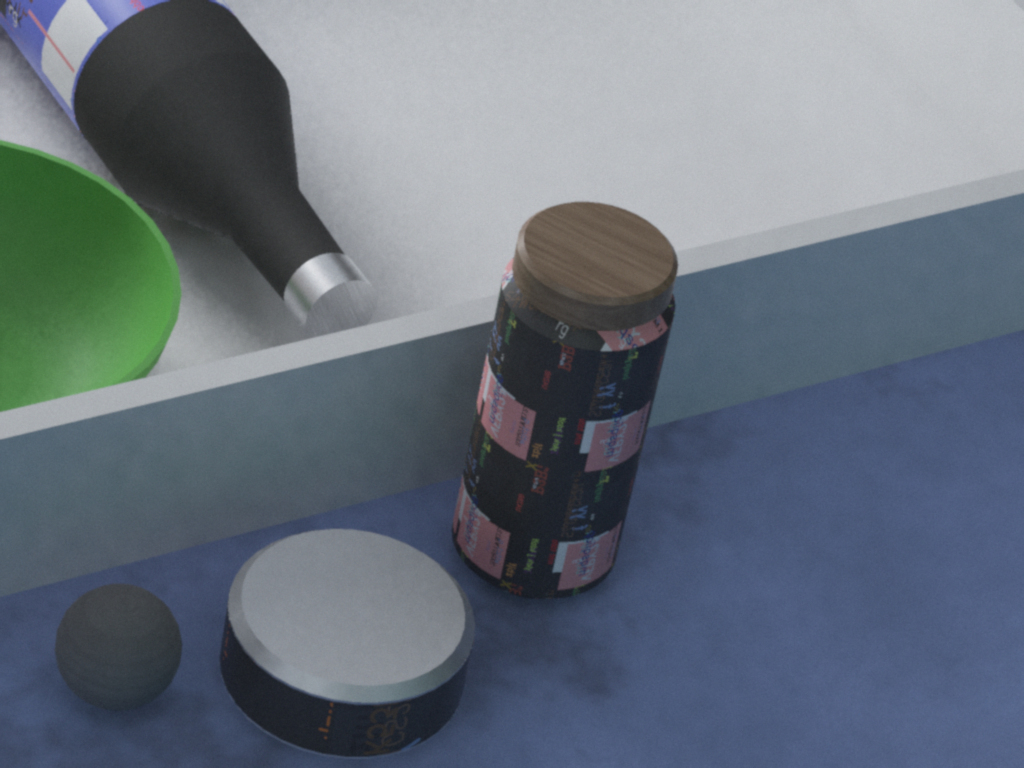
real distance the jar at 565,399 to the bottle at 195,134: 0.2 m
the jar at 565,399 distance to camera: 1.4 m
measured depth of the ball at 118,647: 1.3 m
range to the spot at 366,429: 1.4 m
